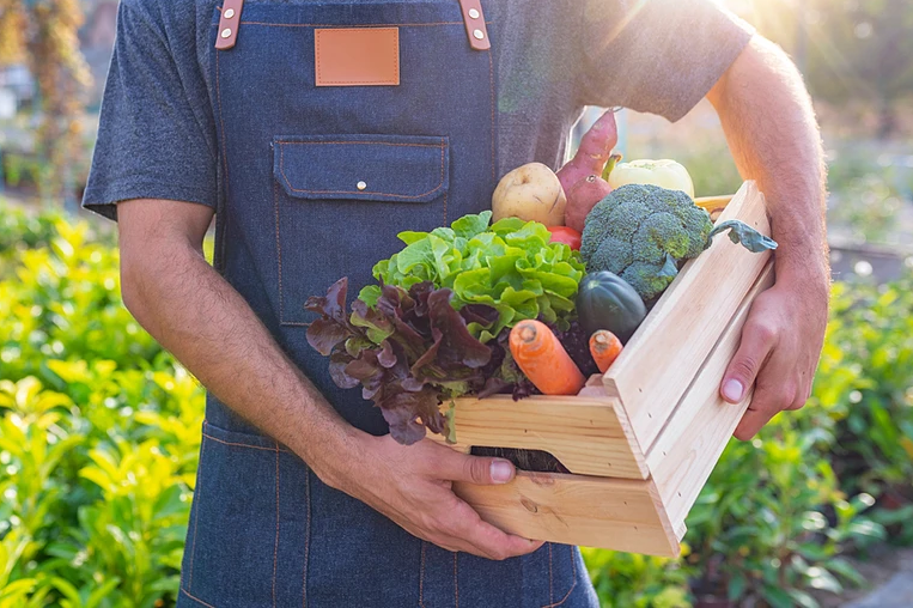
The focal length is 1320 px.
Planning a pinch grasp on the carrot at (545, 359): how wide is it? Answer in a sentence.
The estimated width of the carrot at (545, 359) is 3.6 cm.
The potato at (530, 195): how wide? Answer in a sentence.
For the potato at (530, 195), the width is 6.8 cm.
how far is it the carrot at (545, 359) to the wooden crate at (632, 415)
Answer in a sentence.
The distance from the carrot at (545, 359) to the wooden crate at (632, 415) is 8.0 cm.
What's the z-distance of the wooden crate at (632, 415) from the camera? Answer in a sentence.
From the lens, the wooden crate at (632, 415) is about 102.7 cm away.
